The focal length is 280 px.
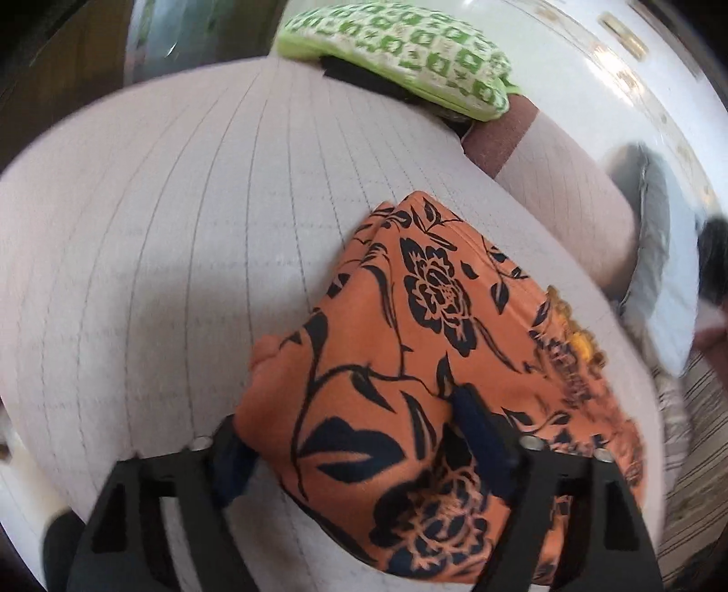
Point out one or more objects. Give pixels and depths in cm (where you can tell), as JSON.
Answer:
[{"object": "green patterned pillow", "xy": [400, 50]}, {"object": "beige bolster", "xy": [568, 181], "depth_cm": 46.4}, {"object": "quilted beige cushion", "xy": [181, 227], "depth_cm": 16.6}]

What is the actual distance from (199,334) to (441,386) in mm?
129

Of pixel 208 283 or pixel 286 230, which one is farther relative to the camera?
pixel 286 230

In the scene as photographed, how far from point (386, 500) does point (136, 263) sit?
0.631 ft

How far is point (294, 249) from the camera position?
0.195 m

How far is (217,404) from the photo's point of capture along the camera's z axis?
0.124 metres

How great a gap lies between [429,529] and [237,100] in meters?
0.513

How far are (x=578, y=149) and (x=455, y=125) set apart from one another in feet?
1.081

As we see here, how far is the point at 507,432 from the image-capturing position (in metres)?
0.078

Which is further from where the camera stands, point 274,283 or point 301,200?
point 301,200

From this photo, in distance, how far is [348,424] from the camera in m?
0.084

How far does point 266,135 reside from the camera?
270 mm

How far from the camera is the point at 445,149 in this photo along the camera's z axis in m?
0.468

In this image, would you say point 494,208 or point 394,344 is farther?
point 494,208

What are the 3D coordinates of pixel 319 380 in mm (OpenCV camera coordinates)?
(-15, 21, 91)

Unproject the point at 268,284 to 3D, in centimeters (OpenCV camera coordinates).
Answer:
(-6.1, -2.0, 17.2)

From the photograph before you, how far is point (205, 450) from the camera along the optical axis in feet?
0.230

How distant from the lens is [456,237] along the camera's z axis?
218 mm
